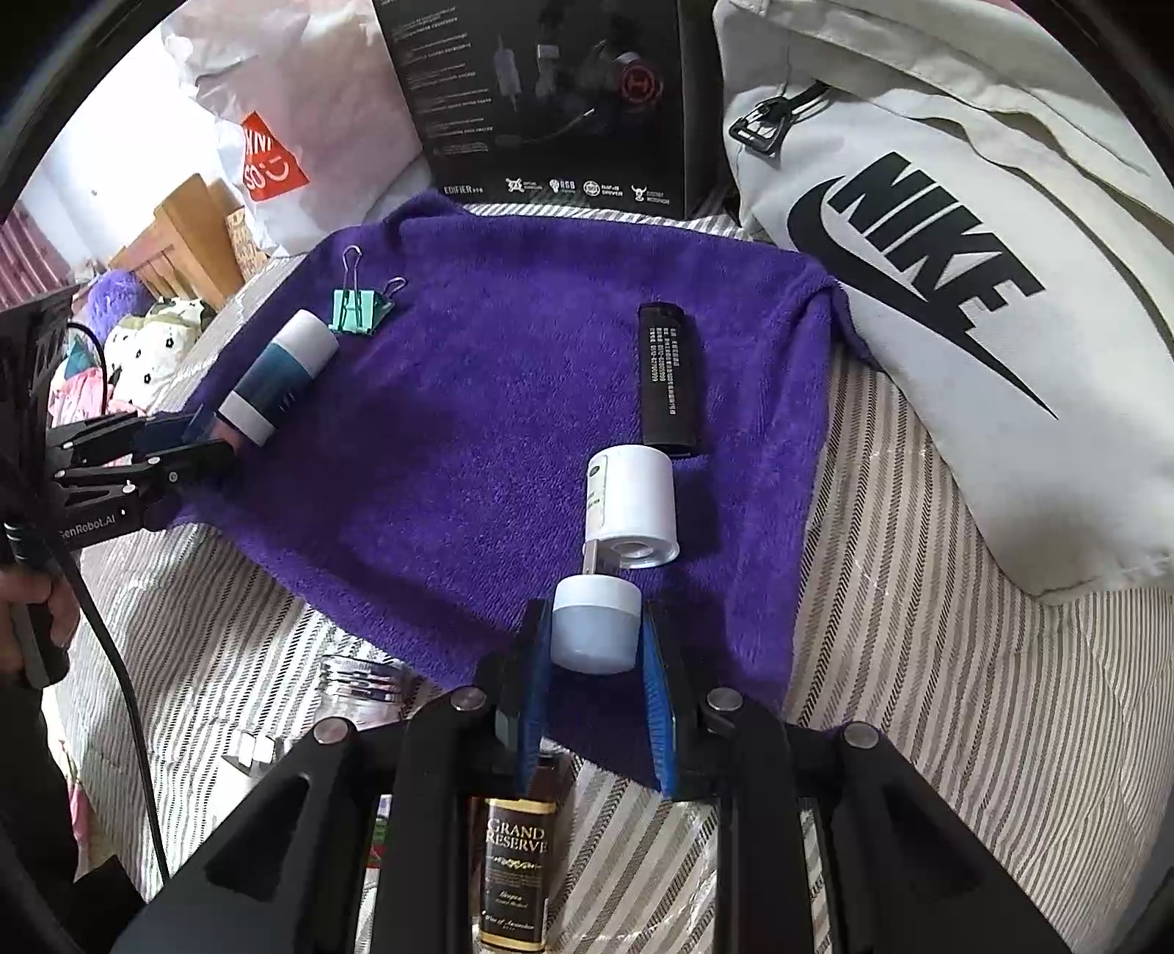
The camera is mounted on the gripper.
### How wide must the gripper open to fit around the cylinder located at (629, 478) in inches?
1.1

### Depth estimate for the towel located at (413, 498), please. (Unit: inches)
6.9

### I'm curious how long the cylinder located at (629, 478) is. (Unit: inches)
1.5

